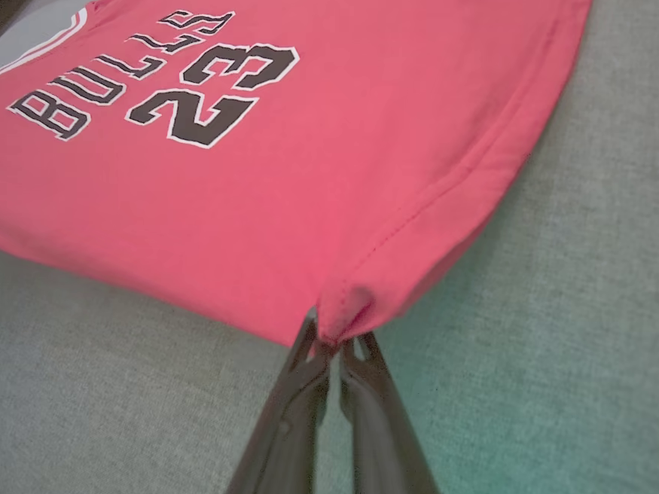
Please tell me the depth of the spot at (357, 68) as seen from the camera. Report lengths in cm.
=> 20cm.
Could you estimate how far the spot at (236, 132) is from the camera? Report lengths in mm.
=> 197mm.
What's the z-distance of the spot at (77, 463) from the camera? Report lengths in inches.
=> 6in.
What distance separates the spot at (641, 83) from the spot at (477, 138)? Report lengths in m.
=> 0.08m.
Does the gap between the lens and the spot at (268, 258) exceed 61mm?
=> Yes.
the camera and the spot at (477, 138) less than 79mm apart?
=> No.
